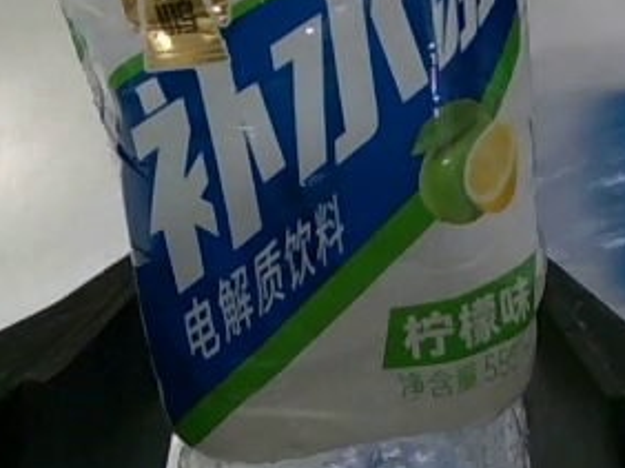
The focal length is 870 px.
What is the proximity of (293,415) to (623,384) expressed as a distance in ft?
0.132

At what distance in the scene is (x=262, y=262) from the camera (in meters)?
0.102

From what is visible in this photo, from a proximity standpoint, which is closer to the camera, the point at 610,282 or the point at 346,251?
the point at 346,251

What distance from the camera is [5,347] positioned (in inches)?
3.92

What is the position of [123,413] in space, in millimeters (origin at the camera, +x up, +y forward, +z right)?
(-22, 112, -23)

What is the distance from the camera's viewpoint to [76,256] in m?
0.315

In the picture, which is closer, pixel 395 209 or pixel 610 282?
pixel 395 209

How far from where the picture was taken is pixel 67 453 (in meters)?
0.093

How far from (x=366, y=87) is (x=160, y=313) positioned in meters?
0.037

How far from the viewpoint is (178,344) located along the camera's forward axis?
10.7cm

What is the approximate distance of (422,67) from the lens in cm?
9.6

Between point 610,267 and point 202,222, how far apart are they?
271 millimetres

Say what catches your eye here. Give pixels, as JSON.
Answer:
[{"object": "clear plastic bottle", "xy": [311, 72]}]

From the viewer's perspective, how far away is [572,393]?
0.098m

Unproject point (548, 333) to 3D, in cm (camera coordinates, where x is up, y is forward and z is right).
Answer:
(-1.3, 11.1, 3.0)

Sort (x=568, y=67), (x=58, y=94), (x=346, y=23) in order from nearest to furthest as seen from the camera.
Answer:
(x=346, y=23) < (x=58, y=94) < (x=568, y=67)

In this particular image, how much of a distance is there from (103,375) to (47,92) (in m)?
0.224

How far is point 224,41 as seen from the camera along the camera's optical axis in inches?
3.75
